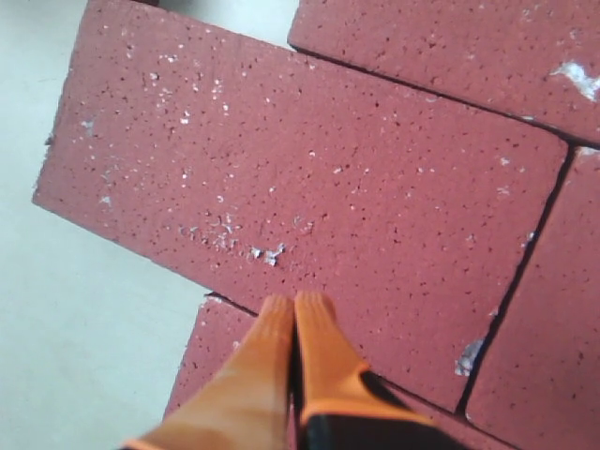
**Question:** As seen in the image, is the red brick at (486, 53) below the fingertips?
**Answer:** no

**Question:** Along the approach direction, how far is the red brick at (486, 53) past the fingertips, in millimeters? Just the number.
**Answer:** 90

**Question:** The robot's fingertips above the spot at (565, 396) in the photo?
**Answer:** yes

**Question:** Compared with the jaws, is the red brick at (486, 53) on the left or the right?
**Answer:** right

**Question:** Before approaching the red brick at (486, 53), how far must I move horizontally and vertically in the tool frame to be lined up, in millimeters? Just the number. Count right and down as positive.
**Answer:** 75, -64

